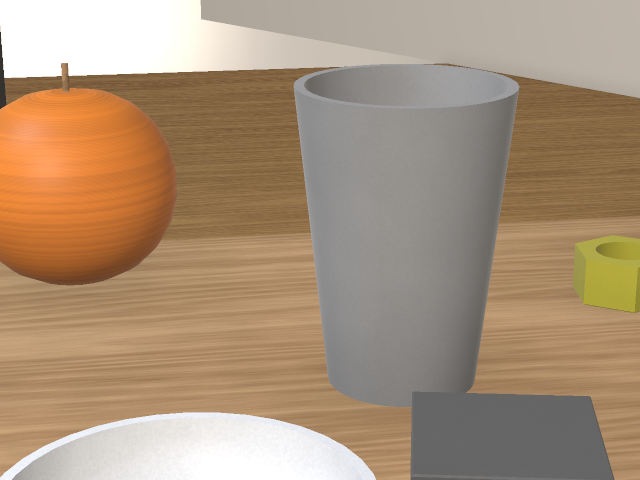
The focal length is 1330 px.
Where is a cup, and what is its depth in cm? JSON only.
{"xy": [403, 219], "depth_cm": 37.0}
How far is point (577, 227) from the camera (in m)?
0.563
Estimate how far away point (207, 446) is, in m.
0.334
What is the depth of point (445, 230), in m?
0.374
